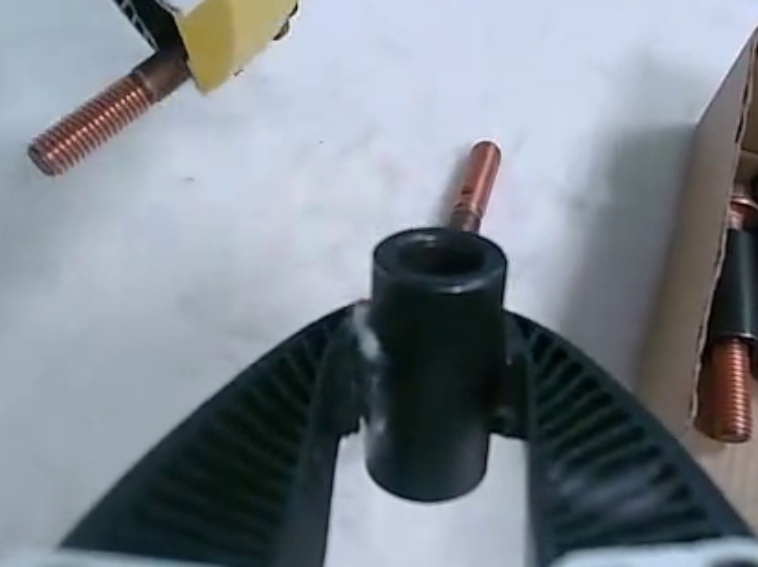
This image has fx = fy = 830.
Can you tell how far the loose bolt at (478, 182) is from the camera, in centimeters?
about 24.1 cm

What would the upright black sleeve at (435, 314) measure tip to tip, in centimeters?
about 4.0 cm

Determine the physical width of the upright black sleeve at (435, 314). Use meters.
about 0.020 m

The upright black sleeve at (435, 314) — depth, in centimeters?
about 11.0 cm

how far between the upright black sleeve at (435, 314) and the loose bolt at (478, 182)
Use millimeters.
about 133 mm

